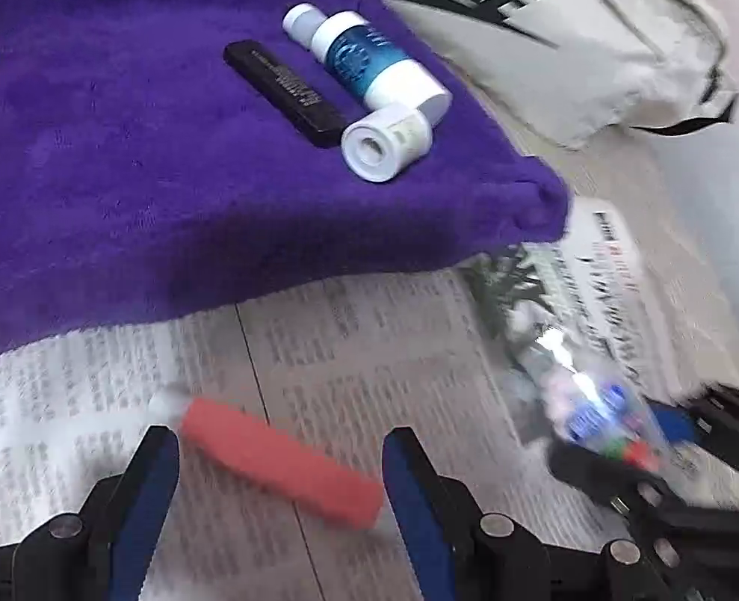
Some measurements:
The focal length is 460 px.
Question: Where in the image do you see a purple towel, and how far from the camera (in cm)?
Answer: [109, 190], 14.6 cm

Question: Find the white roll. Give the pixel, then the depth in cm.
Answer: [385, 142], 18.5 cm

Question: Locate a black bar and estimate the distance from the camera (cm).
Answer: [285, 93], 19.8 cm

